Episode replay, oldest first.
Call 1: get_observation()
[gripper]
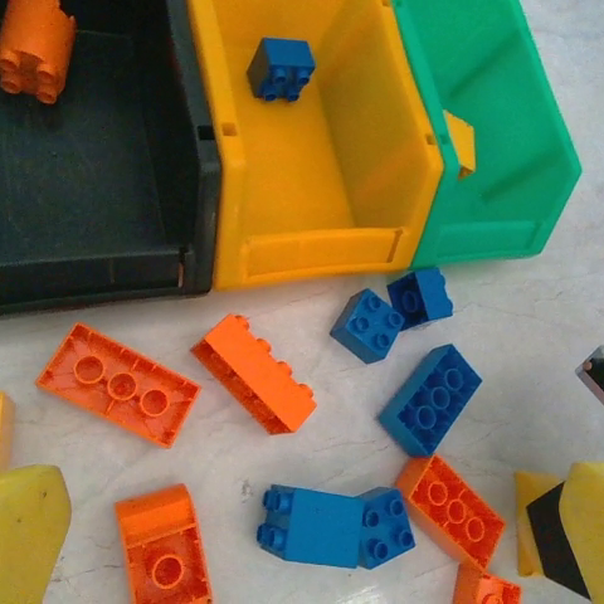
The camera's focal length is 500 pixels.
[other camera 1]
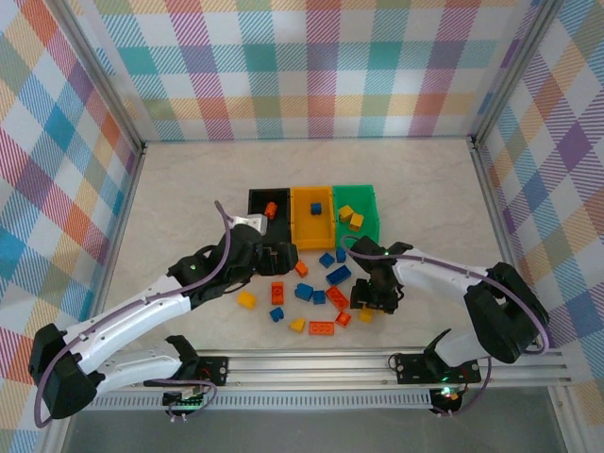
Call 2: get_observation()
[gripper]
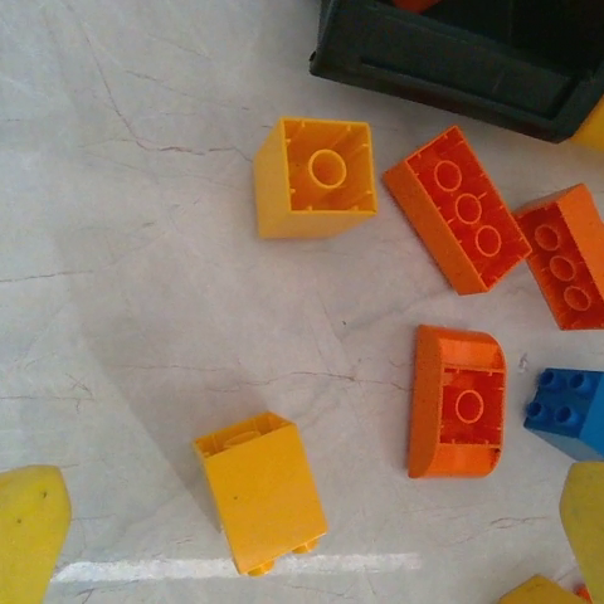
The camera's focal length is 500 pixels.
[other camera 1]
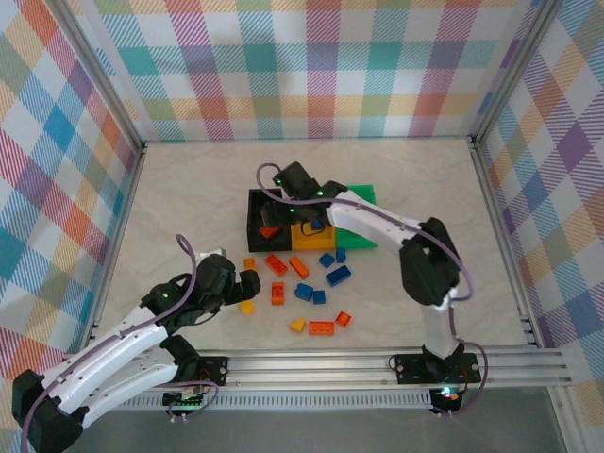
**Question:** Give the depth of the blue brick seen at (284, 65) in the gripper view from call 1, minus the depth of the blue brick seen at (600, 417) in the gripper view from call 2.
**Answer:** 3.4 inches

